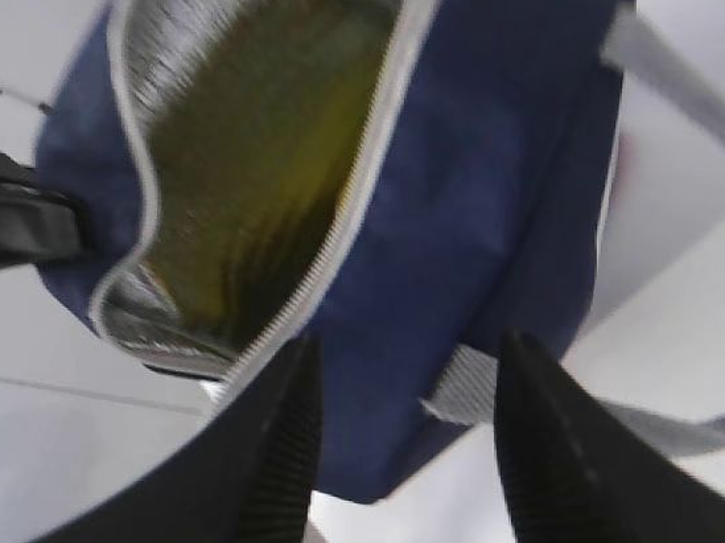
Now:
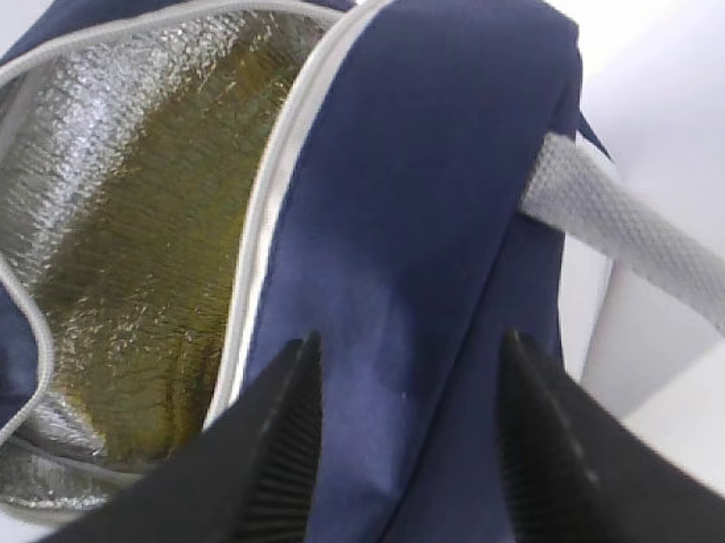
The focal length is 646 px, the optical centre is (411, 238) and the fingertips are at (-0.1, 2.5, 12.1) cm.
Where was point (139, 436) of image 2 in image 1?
[202, 310]
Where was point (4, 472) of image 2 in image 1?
[109, 319]
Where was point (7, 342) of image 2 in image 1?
[115, 200]
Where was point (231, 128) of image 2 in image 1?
[297, 42]
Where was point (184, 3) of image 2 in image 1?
out of view
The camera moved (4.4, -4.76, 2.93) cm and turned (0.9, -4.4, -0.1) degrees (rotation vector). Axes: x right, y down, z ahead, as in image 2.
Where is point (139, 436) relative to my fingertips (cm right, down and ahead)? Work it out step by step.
Match in image 1: (202, 310)
Lens distortion: small
Corrected for the turn = (202, 310) rotated by (-0.9, 4.4, 0.1) degrees = (255, 318)
Parallax in y = 318 − 436 = -118 px
Pixels from centre = 318 − 238 = 80 px
Depth = (focal length × move down − pixels from centre × move ahead) / parallax = (646 × (-4.76) − 80 × 2.93) / (-118) = (-3074.96 − 234.4) / (-118) = -3309.36 / (-118) = 28.0 cm
Right of the camera = (x − centre x) × depth / focal length = (139 − 411) × 28.0 / 646 = -11.8 cm
Down from the camera = (y − centre y) × depth / focal length = (436 − 238) × 28.0 / 646 = 8.6 cm
Offset = (right, down, depth) − fingertips = (-11.8, 8.6, 28.0) − (-0.1, 2.5, 12.1) = (-11.7, 6.1, 15.9) cm
Between the fingers? no
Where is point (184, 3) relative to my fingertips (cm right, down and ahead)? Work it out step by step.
Match in image 1: out of view, so can't triangulate
Estimated depth ≈ 19.7 cm
Right of the camera = (x − centre x) × depth / focal length = (184 − 411) × 19.7 / 646 = -6.9 cm
Down from the camera = (y − centre y) × depth / focal length = (3 − 238) × 19.7 / 646 = -7.2 cm
Offset = (right, down, depth) − fingertips = (-6.9, -7.2, 19.7) − (-0.1, 2.5, 12.1) = (-6.8, -9.7, 7.6) cm
Between the fingers? no
